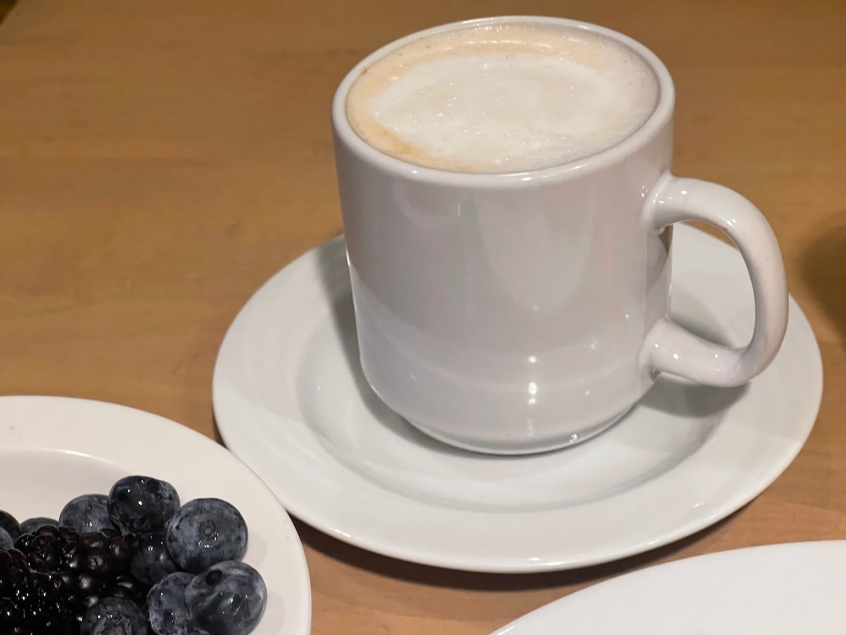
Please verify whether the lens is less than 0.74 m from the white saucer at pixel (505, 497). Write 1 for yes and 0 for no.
1
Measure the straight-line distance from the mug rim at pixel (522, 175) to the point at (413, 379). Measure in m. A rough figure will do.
The mug rim at pixel (522, 175) and the point at (413, 379) are 0.07 m apart.
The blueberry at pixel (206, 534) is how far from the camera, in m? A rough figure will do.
The estimated depth of the blueberry at pixel (206, 534) from the camera is 0.30 m.
